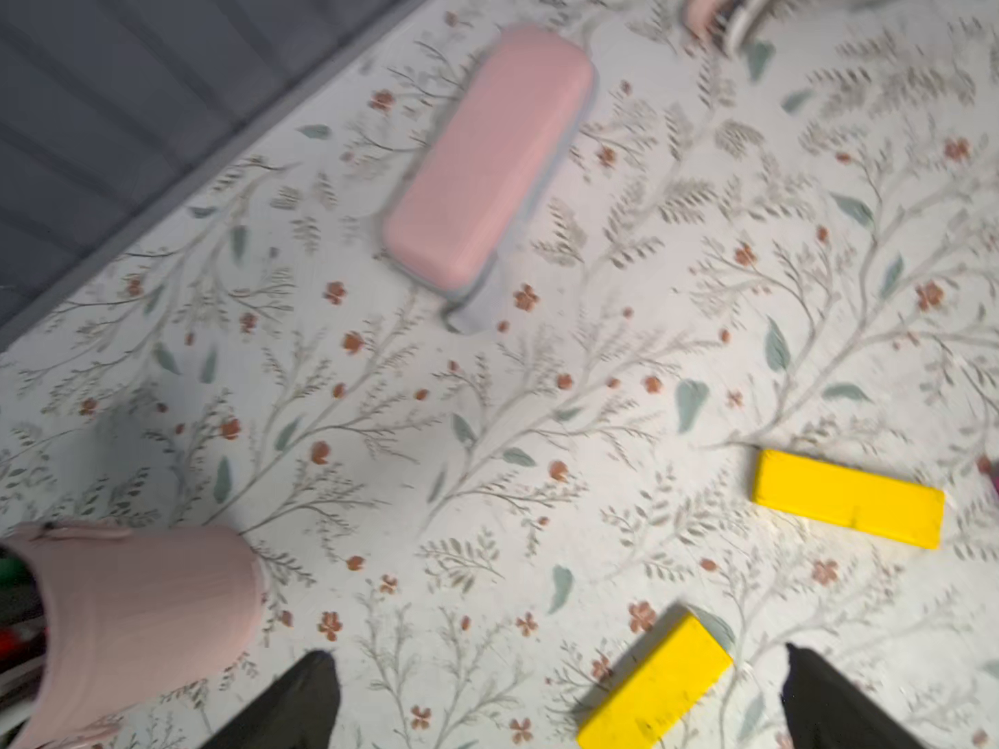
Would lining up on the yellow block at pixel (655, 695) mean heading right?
Yes
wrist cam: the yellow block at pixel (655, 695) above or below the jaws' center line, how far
Down by 14.6 centimetres
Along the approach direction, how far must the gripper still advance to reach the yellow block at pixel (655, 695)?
9.1 centimetres
